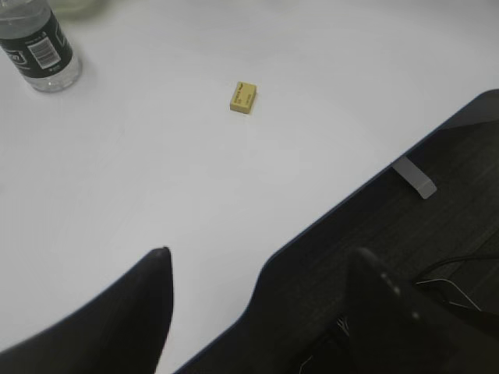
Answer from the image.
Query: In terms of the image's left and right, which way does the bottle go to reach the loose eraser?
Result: right
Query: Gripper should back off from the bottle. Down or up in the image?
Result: down
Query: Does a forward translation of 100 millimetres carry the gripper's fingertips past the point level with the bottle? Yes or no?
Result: no
